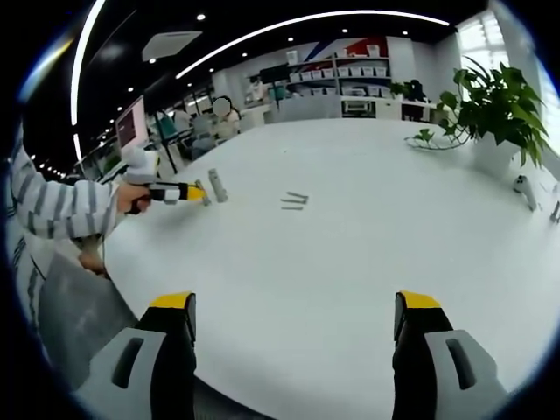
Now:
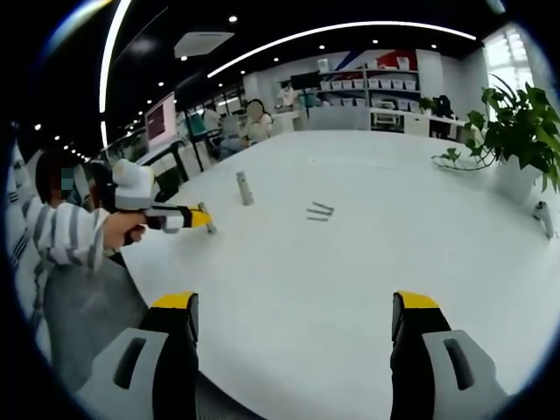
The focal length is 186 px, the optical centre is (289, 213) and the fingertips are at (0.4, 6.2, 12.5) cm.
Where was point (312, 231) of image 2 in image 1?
[288, 222]
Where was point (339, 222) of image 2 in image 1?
[314, 211]
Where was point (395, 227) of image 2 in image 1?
[371, 209]
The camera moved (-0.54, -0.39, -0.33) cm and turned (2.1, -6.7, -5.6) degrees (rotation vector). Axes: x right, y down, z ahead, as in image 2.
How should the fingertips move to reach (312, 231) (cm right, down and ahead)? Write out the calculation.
In image 1: (288, 222)
Lens distortion: small
Without the rotation = (288, 222) rotated by (-2.1, 6.7, 5.6) degrees = (309, 230)
Disparity in x = 309 - 312 = -3 px, too small to triangulate
Depth ≈ 30.2 cm
Right of the camera = (x - centre x) * depth / focal length = (312 - 289) * 30.2 / 186 = 3.7 cm
Down from the camera = (y - centre y) * depth / focal length = (231 - 213) * 30.2 / 186 = 2.9 cm
From the fingertips = (right, down, depth) - fingertips = (3.7, 2.9, 30.2) - (0.4, 6.2, 12.5) = (3.3, -3.3, 17.7) cm
Would the fingertips close on that exact spot? no
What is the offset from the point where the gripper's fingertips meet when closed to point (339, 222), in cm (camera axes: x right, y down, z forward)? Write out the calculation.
In image 1: (314, 211)
Lens distortion: small
Without the rotation = (314, 211) rotated by (-2.1, 6.7, 5.6) degrees = (336, 221)
Disparity in x = 336 - 339 = -3 px, too small to triangulate
Depth ≈ 30.8 cm
Right of the camera = (x - centre x) * depth / focal length = (339 - 289) * 30.8 / 186 = 8.3 cm
Down from the camera = (y - centre y) * depth / focal length = (222 - 213) * 30.8 / 186 = 1.5 cm
From the fingertips = (right, down, depth) - fingertips = (8.3, 1.5, 30.8) - (0.4, 6.2, 12.5) = (7.9, -4.7, 18.3) cm
Would the fingertips close on that exact spot? no
